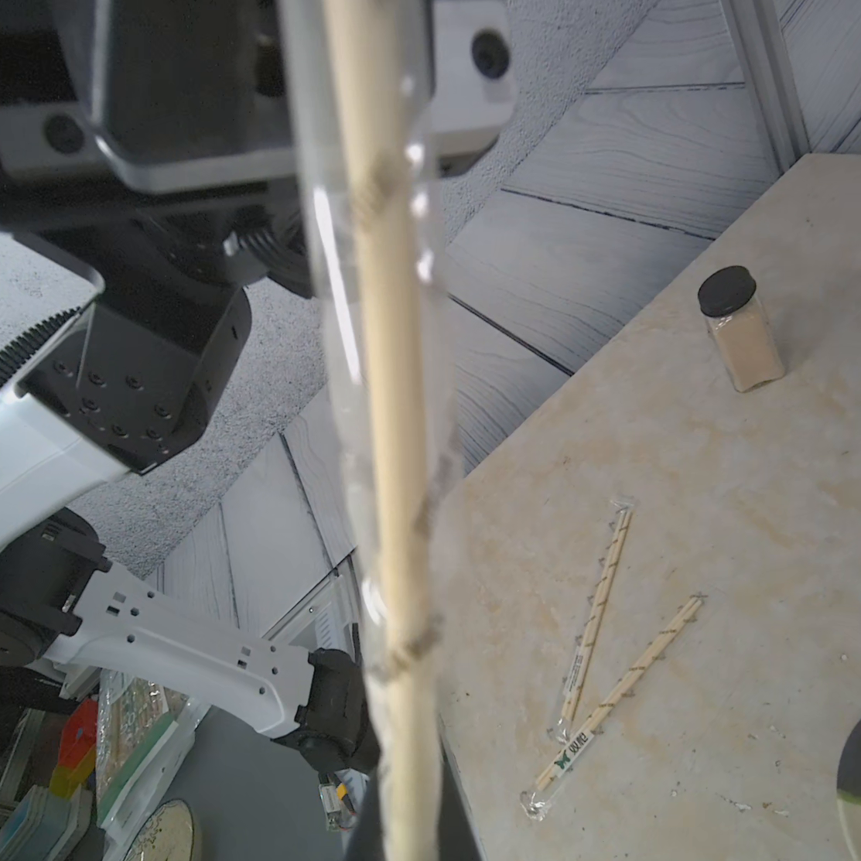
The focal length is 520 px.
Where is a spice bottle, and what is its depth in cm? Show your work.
Location: (735, 316)
Endpoints: (718, 270), (759, 383)
Size in pixels = sqrt((759 - 718)^2 + (383 - 270)^2) = 120 px
True size ≈ 10.6 cm
Distance from the camera = focal length * true size / size in pixels = 520 * 10.6 / 120 = 45.9 cm
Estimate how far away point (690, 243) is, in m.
0.67
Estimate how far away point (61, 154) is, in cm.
8.1
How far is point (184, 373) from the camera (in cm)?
19.2
